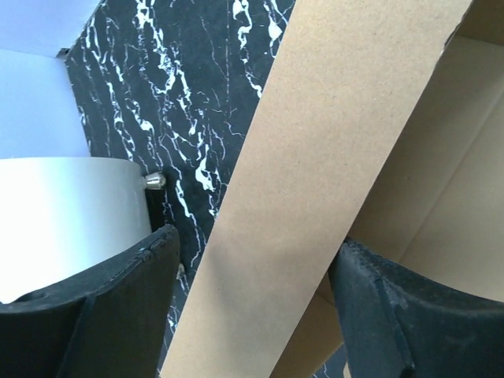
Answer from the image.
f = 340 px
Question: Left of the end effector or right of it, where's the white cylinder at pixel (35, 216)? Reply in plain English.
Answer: The white cylinder at pixel (35, 216) is positioned to the gripper's left.

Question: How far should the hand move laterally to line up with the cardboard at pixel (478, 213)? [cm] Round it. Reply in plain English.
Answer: The lateral offset of the cardboard at pixel (478, 213) from the gripper fingertips is 17 centimeters right.

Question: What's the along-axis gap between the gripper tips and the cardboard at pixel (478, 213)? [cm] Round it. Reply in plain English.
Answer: The axial distance from the jaws to the cardboard at pixel (478, 213) is 7 centimeters.

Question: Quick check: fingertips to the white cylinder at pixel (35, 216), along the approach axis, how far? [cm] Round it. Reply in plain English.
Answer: The along-axis distance from the fingertips to the white cylinder at pixel (35, 216) works out to 11 centimeters.

